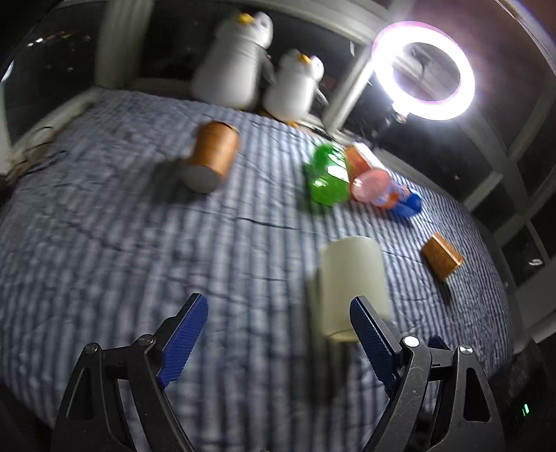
For a two-finger grasp, how wide is the green bottle? Tell me briefly. 62 millimeters, roughly.
How far into the scene is the green bottle, counting from the camera? Tell me briefly. It's 315 millimeters away.
